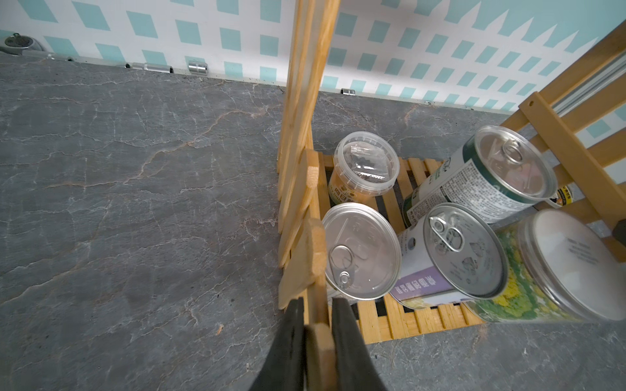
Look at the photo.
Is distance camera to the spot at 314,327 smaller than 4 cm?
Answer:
no
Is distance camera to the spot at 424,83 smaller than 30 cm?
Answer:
no
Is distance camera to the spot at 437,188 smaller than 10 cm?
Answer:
no
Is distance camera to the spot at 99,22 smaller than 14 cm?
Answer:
no
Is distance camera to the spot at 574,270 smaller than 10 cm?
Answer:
no
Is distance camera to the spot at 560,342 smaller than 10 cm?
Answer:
no
